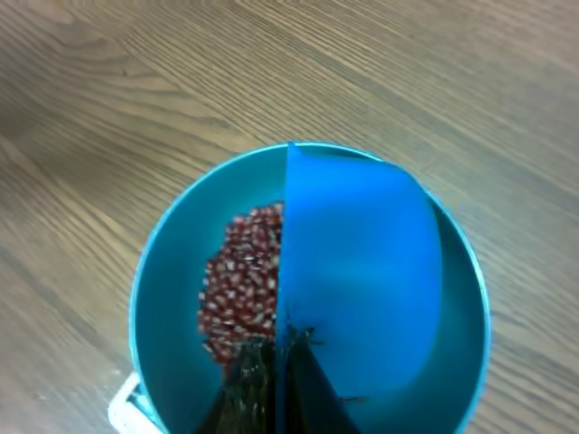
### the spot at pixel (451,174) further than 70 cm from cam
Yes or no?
no

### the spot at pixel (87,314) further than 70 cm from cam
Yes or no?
no

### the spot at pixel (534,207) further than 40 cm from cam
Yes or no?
no

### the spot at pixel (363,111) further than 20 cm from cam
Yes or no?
yes

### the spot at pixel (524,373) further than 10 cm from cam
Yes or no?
yes

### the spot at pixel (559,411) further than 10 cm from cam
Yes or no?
yes

